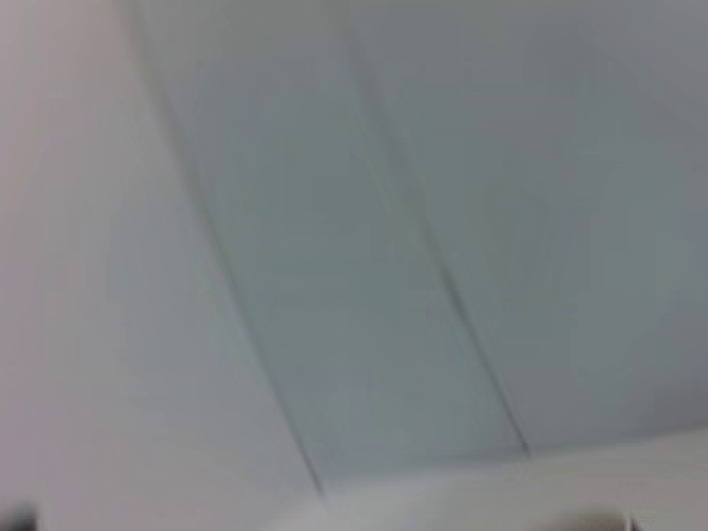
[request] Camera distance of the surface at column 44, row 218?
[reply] Roughly 88.9 cm.
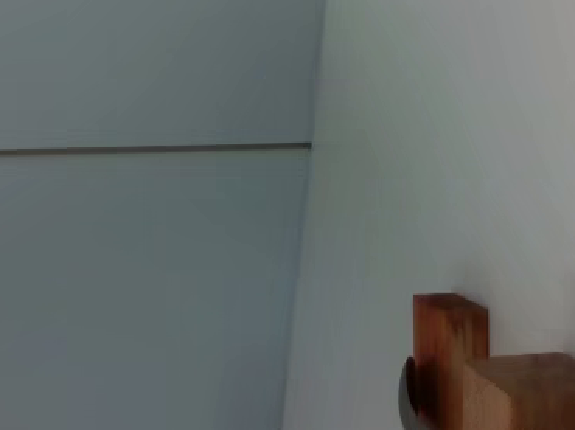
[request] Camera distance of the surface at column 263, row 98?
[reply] Roughly 54.1 cm.
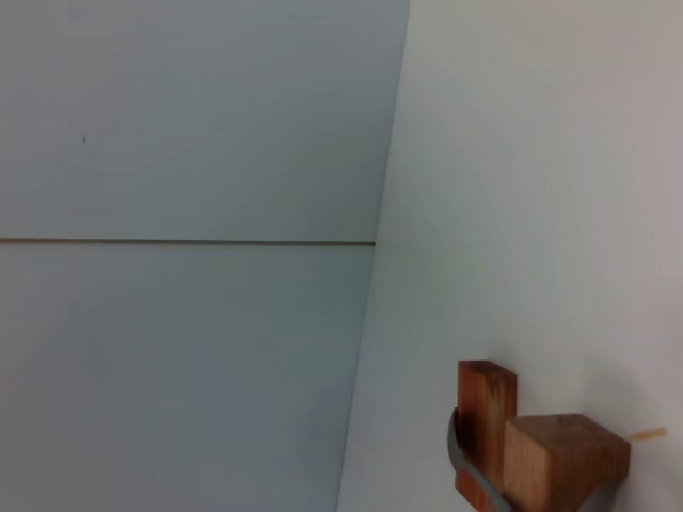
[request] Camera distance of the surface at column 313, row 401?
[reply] Roughly 59.1 cm.
